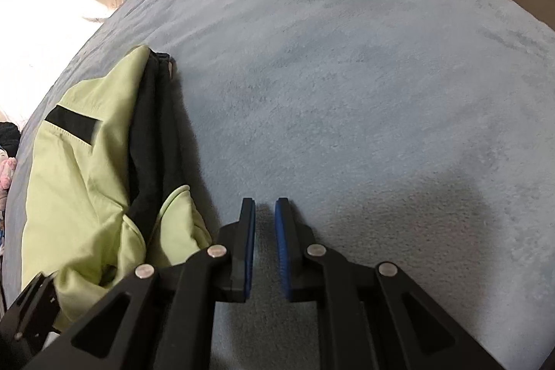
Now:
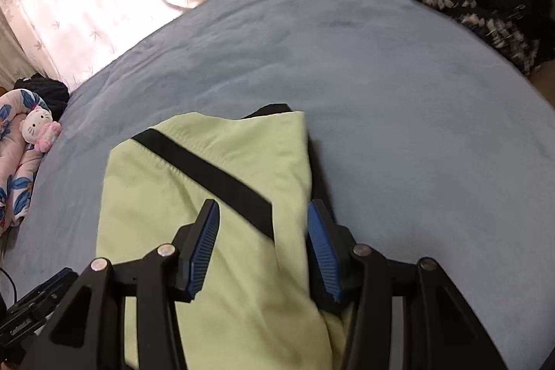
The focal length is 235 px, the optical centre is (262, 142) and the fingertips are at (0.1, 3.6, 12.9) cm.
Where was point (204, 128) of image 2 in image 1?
[87, 90]
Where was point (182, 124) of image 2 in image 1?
[73, 92]
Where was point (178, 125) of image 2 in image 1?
[71, 95]
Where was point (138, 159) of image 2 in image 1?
[45, 133]
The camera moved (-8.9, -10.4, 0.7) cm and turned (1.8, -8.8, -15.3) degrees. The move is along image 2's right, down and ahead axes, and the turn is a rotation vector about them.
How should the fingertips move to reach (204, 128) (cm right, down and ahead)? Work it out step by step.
Same point in image 1: (87, 90)
Lens distortion: too large to triangulate
Depth ≈ 25.4 cm
Right of the camera ≈ -6.5 cm
Down from the camera ≈ -1.6 cm
Offset = (right, down, depth) - fingertips = (-6.5, -1.6, 25.4) - (0.1, 3.6, 12.9) = (-6.6, -5.2, 12.5) cm
Between the fingers? no
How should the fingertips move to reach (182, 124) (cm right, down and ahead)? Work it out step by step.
Same point in image 1: (73, 92)
Lens distortion: too large to triangulate
Depth ≈ 26.3 cm
Right of the camera ≈ -9.4 cm
Down from the camera ≈ -2.2 cm
Offset = (right, down, depth) - fingertips = (-9.4, -2.2, 26.3) - (0.1, 3.6, 12.9) = (-9.5, -5.8, 13.4) cm
Between the fingers? no
